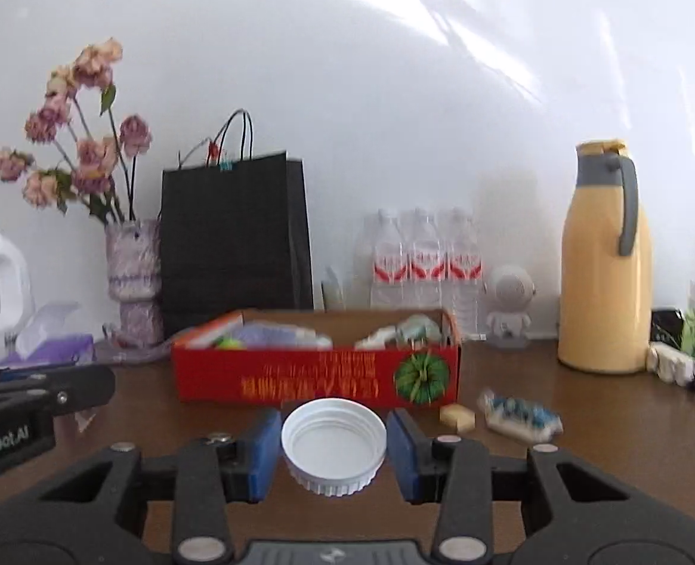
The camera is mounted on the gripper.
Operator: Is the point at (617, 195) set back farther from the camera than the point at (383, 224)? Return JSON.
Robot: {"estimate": false}
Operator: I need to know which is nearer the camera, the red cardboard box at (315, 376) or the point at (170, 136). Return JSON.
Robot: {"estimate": "red cardboard box at (315, 376)"}
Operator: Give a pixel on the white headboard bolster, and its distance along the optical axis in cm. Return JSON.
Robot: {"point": null, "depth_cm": null}
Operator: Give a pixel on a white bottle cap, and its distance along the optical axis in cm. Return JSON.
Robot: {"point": [334, 446], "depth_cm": 13.3}
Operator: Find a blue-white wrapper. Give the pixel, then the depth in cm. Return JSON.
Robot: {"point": [518, 413], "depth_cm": 38.3}
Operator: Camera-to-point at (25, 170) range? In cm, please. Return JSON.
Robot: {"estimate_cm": 70.5}
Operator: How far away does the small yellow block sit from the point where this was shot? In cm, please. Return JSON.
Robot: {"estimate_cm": 40.1}
